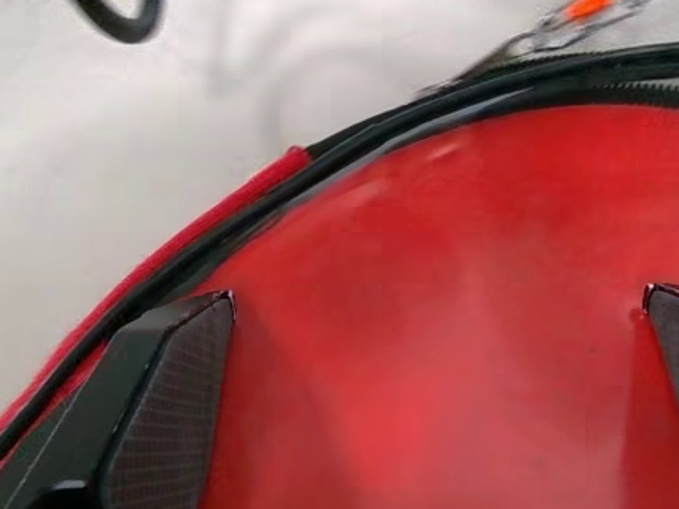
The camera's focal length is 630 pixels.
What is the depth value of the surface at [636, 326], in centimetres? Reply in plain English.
The z-distance from the camera to the surface at [636, 326] is 10.1 centimetres.

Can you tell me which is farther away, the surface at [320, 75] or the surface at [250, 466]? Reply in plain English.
Comparing the surface at [320, 75] with the surface at [250, 466], the object at greater depth is the surface at [320, 75].

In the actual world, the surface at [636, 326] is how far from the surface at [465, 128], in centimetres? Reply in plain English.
The straight-line distance between the surface at [636, 326] and the surface at [465, 128] is 4.6 centimetres.

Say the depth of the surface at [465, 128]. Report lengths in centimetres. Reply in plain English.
From the viewpoint of this photo, the surface at [465, 128] is 11.5 centimetres away.

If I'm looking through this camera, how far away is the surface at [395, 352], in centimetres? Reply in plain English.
The range from the camera to the surface at [395, 352] is 9.9 centimetres.

